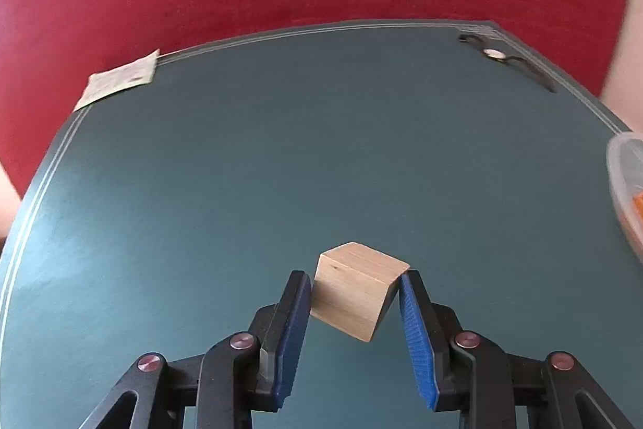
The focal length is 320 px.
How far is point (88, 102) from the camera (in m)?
0.34
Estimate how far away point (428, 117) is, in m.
0.30
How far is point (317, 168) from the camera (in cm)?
25.2
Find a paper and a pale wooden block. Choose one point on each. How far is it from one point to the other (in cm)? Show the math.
Paper: pixel (102, 84), depth ≈ 36.7 cm
Pale wooden block: pixel (354, 286), depth ≈ 11.2 cm
Offset in the image plane ≈ 45.3 cm
Depth offset = 36.7 - 11.2 = 25.5 cm
Total distance = √(offset in the image plane² + depth offset²) = √(45.3² + 25.5²) = 52.0 cm
